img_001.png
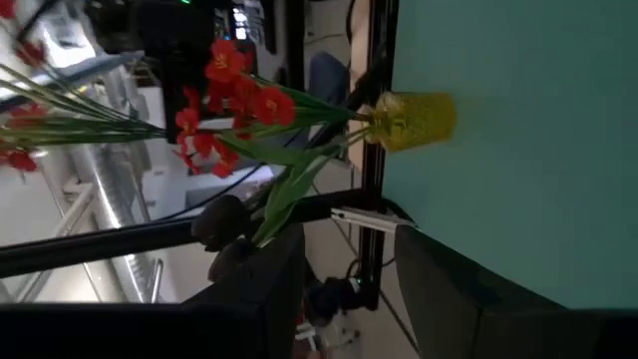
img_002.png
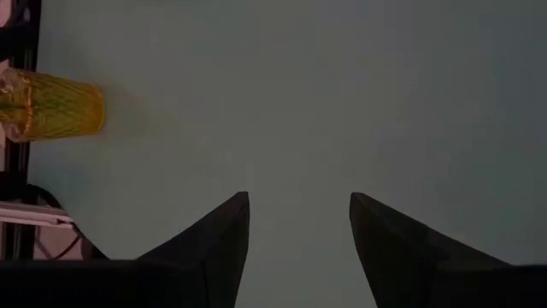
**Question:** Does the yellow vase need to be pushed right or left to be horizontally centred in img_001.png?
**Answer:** left

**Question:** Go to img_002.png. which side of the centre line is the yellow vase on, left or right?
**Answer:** left

